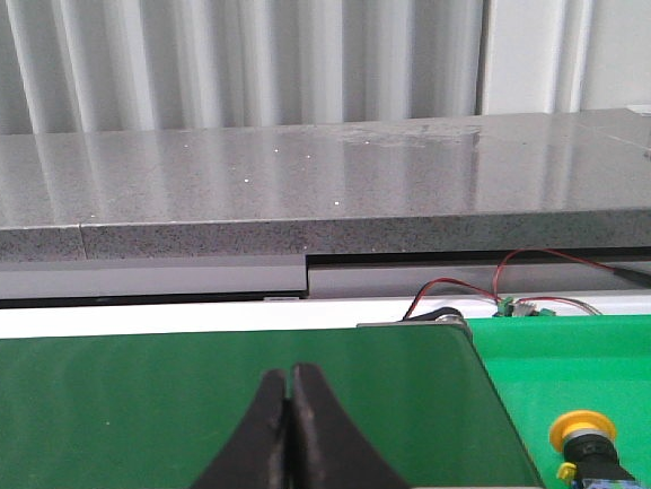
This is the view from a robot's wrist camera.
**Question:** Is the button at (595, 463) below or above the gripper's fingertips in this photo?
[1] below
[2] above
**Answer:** [1] below

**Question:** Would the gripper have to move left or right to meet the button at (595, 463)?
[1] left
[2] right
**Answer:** [2] right

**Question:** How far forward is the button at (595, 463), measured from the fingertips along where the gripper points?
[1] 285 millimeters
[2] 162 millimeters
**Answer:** [2] 162 millimeters

